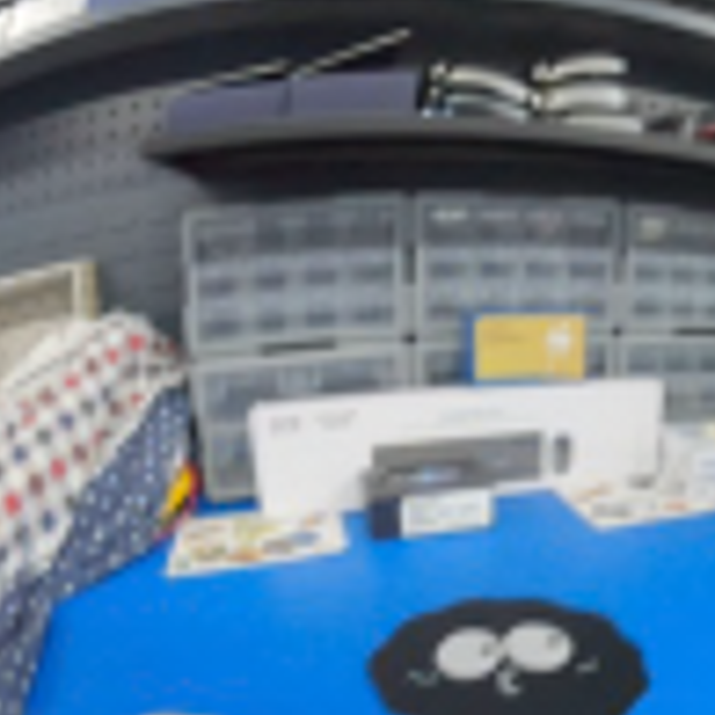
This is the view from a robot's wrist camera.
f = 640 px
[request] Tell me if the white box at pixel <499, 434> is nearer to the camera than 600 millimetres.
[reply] no
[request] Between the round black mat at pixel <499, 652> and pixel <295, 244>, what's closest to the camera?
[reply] the round black mat at pixel <499, 652>
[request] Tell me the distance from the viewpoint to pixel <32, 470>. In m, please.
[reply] 0.621 metres
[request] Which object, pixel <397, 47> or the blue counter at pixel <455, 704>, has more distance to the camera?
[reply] pixel <397, 47>
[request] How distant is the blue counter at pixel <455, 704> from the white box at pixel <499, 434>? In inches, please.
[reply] 17.0 inches
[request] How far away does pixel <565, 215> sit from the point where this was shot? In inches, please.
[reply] 32.4 inches
